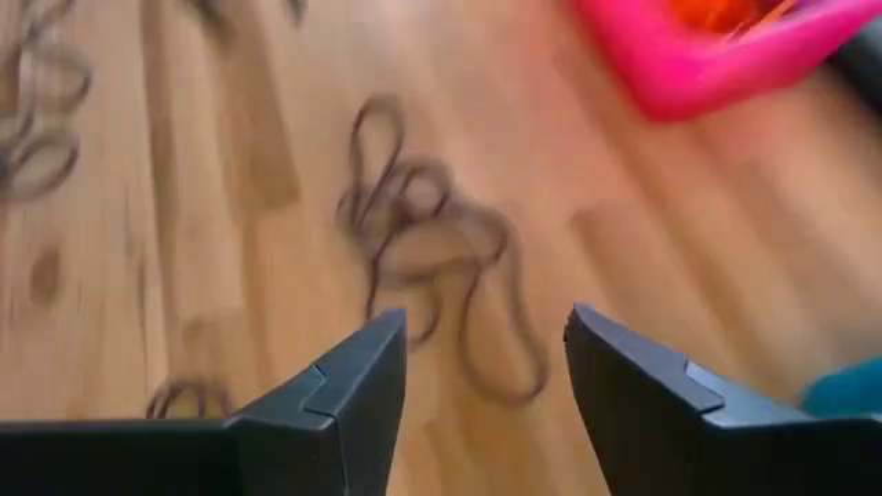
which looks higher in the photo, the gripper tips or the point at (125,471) the gripper tips
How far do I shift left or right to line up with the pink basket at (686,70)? 102 millimeters to the right
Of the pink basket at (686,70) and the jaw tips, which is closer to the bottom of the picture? the jaw tips
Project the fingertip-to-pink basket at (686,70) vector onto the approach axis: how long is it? 132 millimeters
